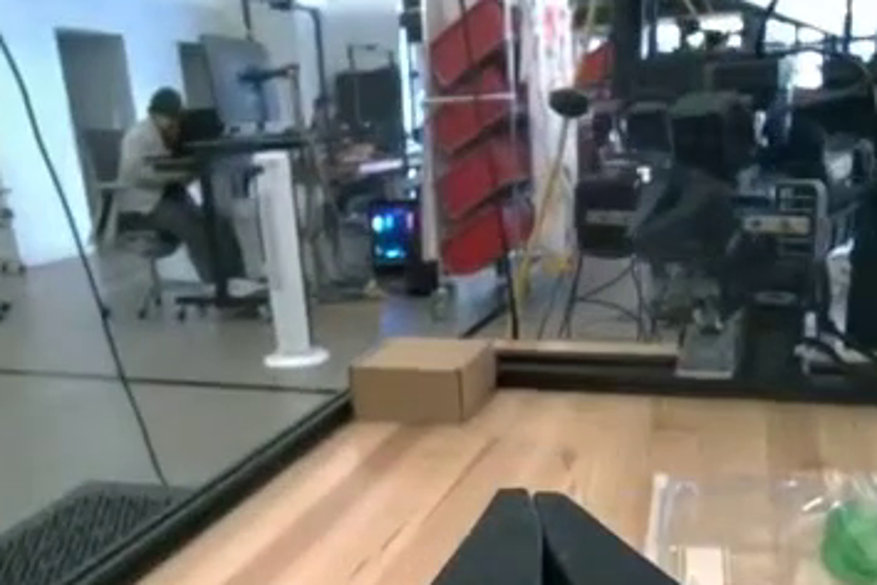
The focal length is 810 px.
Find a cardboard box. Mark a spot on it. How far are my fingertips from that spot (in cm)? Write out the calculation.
Where the fingertips would meet: at (539, 534), depth ≈ 11.0 cm
Cardboard box: at (422, 382), depth ≈ 70.5 cm
Ahead = object depth − fingertip depth = 70.5 − 11.0 = 59.5 cm
Right of the fingertips ≈ -4.7 cm
Down from the fingertips ≈ -2.9 cm
Total distance = √(ahead² + right² + down²) = √(59.5² + (-4.7)² + (-2.9)²) = 59.8 cm
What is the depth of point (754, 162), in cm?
57.9
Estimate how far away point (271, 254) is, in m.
3.603
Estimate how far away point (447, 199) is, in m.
3.941
